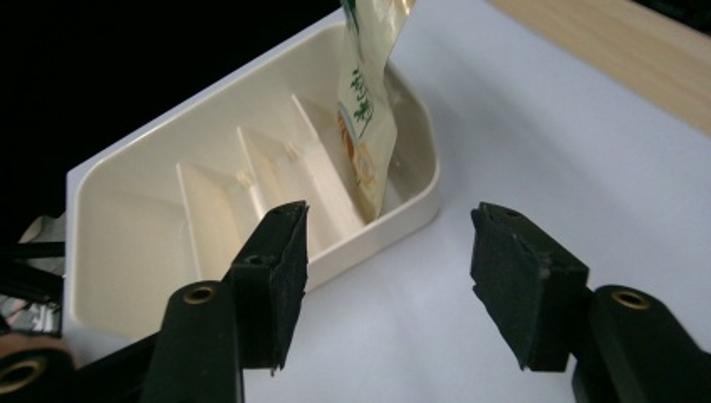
* **estimated 3D distance, pixel (648, 331) to the cream divided tray near (108, 180):** 321 mm
* **pixel (178, 240) depth (from camera):** 319 mm
* **pixel (537, 157) z distance from camera:** 263 mm
* **pixel (134, 197) to pixel (178, 240) straight line:** 51 mm
